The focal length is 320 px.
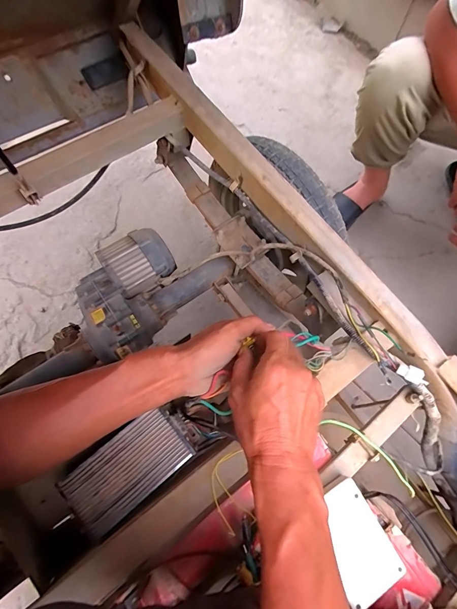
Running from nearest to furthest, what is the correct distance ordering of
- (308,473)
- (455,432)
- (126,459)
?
(308,473)
(126,459)
(455,432)

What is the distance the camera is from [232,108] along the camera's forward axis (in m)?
1.237

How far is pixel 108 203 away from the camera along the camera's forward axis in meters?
1.102

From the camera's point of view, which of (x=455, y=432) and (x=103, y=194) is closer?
(x=455, y=432)

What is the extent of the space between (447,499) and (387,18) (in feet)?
5.103

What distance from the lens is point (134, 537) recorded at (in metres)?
0.364

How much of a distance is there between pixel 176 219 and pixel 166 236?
0.223ft

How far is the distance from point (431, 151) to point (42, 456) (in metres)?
1.393

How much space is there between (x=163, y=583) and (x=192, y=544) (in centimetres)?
4.7

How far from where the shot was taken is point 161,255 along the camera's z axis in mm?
708

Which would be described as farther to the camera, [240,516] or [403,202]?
[403,202]

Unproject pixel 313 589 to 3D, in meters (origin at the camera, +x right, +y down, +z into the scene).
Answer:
(0.055, 0.185, 0.210)

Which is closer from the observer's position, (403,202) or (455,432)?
(455,432)

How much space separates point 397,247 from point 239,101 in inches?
31.61

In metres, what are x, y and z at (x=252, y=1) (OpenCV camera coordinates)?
(0.110, -1.383, 1.480)

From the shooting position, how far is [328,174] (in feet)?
3.739

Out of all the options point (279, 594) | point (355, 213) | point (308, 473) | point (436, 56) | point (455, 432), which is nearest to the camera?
point (279, 594)

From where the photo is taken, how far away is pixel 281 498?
0.821 ft

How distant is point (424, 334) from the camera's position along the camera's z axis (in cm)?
45.7

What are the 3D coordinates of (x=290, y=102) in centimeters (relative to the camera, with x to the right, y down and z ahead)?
(24.0, -78.0, 125.1)

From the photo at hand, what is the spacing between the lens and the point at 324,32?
4.516ft

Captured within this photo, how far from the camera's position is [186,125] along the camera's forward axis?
629mm

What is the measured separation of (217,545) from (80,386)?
0.253 meters
